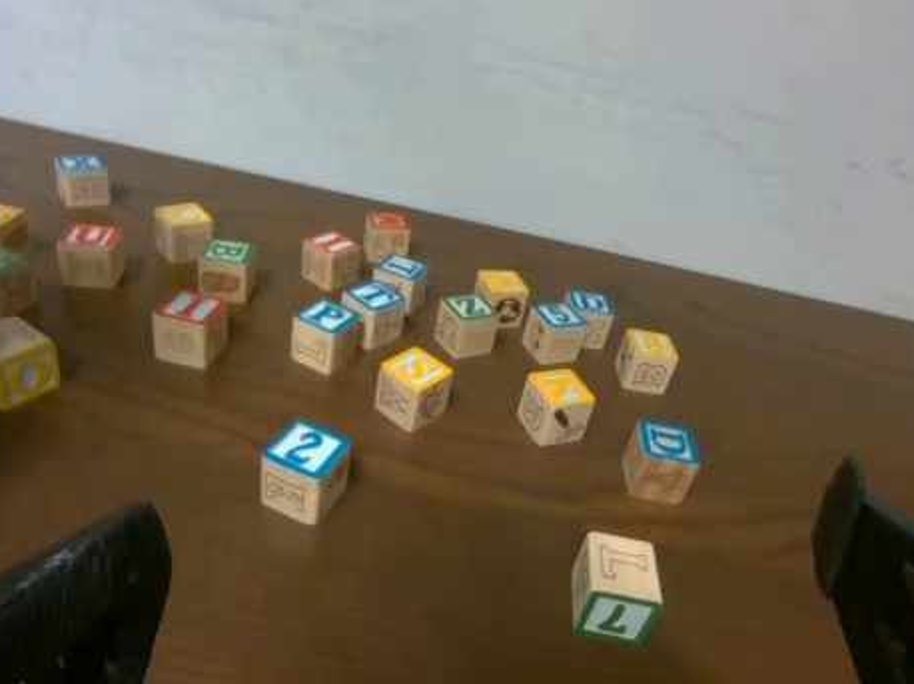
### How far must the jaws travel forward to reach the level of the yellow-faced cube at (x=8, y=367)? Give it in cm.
19.1

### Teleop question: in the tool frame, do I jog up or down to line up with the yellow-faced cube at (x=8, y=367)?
down

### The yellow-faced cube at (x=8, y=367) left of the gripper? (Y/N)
Y

